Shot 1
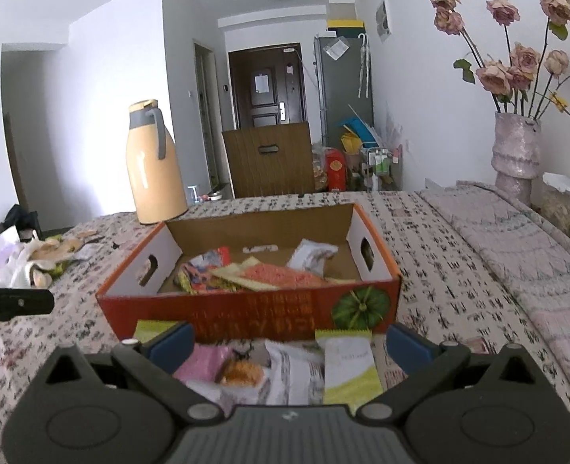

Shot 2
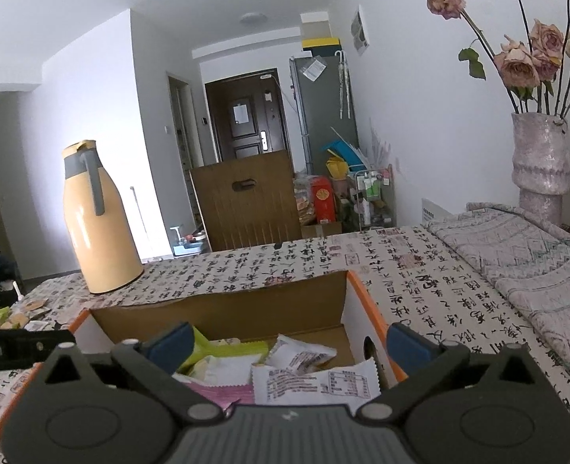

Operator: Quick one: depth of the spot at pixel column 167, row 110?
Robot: Depth: 2963 millimeters.
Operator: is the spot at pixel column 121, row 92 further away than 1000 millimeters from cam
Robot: Yes.
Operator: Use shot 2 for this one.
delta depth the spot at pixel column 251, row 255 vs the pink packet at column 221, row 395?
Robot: It's 414 millimeters farther away.
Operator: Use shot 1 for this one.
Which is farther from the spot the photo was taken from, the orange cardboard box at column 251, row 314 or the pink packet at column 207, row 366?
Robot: The orange cardboard box, by depth.
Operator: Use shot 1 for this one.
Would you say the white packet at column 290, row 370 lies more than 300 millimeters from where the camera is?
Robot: No.
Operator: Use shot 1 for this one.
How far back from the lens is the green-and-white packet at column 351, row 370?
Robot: Somewhere near 213 millimeters.
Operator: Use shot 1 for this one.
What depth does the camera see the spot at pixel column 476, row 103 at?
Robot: About 853 millimeters.
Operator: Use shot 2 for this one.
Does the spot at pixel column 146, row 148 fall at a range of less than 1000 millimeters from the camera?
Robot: No.
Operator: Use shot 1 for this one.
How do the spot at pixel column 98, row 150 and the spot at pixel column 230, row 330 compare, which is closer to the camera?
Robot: The nearer one is the spot at pixel column 230, row 330.
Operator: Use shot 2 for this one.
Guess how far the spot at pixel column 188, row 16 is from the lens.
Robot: Around 2673 millimeters.
